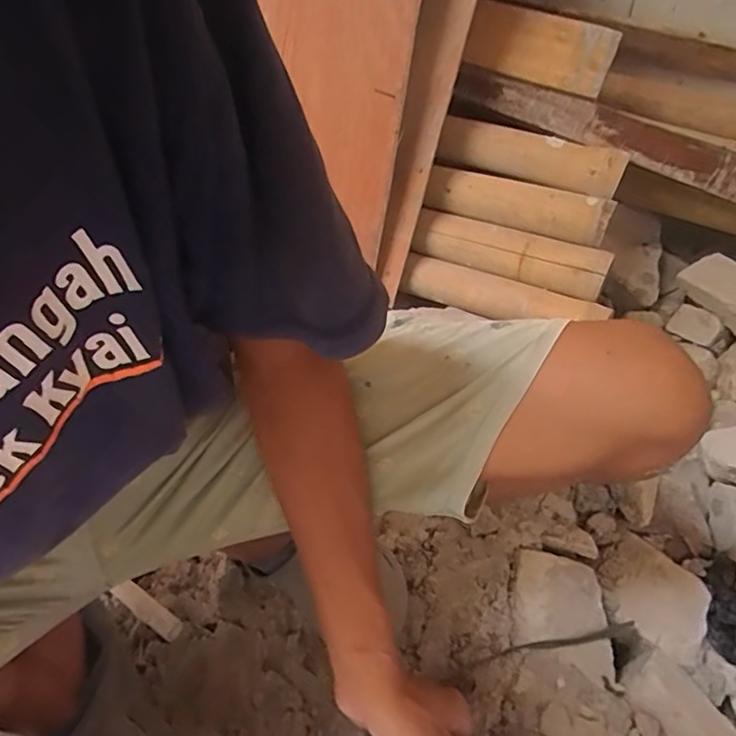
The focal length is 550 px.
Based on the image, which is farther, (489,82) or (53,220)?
(489,82)

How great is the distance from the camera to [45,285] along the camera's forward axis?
0.201 m

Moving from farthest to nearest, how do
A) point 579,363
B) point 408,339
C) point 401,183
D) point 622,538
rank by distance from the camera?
1. point 401,183
2. point 622,538
3. point 408,339
4. point 579,363

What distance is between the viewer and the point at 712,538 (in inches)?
28.80

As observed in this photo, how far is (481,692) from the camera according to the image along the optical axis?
0.558 meters

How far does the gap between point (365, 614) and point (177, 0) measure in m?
0.371

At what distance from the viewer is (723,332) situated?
3.067ft

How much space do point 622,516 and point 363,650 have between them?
466mm

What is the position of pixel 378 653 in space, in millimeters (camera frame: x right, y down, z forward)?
(7, 204, 392)

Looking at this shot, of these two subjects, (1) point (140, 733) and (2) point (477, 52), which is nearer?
(1) point (140, 733)

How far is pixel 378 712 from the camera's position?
0.396 metres

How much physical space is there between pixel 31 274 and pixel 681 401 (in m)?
0.379

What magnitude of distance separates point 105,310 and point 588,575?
0.599 meters

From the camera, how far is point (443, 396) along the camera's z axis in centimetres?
40.2

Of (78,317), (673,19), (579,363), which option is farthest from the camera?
(673,19)

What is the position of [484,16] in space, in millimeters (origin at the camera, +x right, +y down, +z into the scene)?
(193, -584, 912)

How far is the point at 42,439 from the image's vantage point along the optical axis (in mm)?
236

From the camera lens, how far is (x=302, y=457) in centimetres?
38.4

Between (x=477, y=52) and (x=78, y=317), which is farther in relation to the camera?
(x=477, y=52)

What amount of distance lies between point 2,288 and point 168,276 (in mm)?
60

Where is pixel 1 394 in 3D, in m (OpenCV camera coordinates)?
(-0.137, 0.010, 0.204)

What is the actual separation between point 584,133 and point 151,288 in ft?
2.787

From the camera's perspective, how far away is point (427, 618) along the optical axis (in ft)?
2.037
